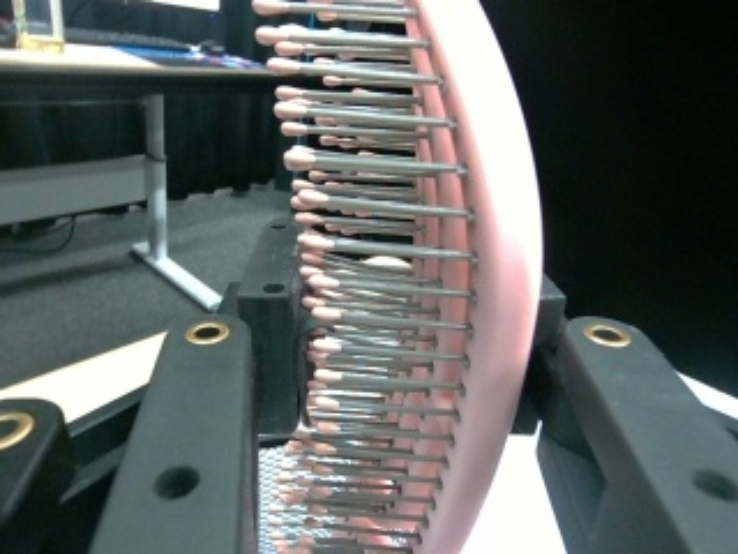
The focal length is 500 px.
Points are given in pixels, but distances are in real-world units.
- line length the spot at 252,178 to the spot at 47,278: 1.1 metres
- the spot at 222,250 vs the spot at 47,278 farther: the spot at 222,250
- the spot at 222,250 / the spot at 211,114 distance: 0.7 metres
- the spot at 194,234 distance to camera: 2.0 metres
